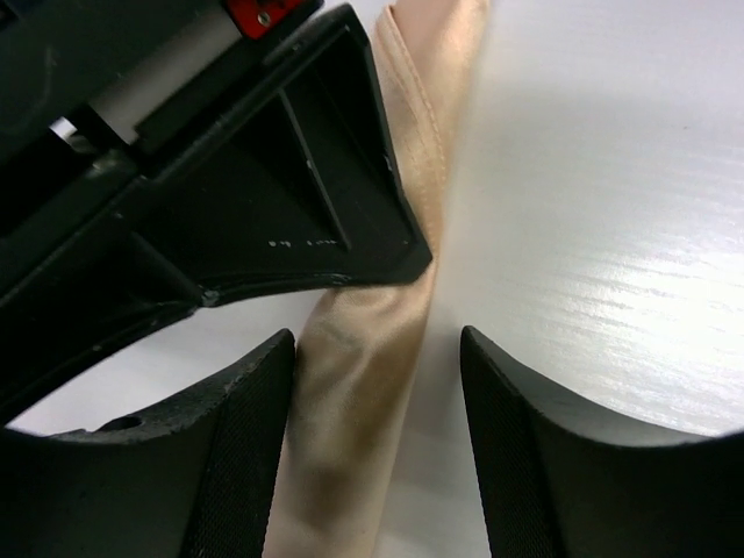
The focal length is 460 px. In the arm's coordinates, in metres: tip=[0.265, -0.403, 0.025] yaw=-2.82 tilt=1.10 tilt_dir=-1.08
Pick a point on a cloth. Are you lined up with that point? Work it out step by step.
Cloth: pixel (363, 336)
Spot straight below the gripper: (373, 337)
Error right in the image ≈ -0.001 m
Error up in the image ≈ -0.001 m
Image right, in the arm's axes = (cos(yaw), sin(yaw)) = (cos(-2.82), sin(-2.82)) = (-0.949, -0.316)
Image up, in the arm's axes = (-sin(yaw), cos(yaw)) = (0.316, -0.949)
Move = error right × image right + error up × image up = -0.001 × (-0.949, -0.316) + (-0.001) × (0.316, -0.949) = (0.001, 0.001) m
Goal = tip + move = (0.265, -0.403) + (0.001, 0.001) = (0.266, -0.402) m
Distance to move = √(0.001² + 0.001²) = 0.001 m
Lined up (within 0.02 m)? 0.001 < 0.02, so yes
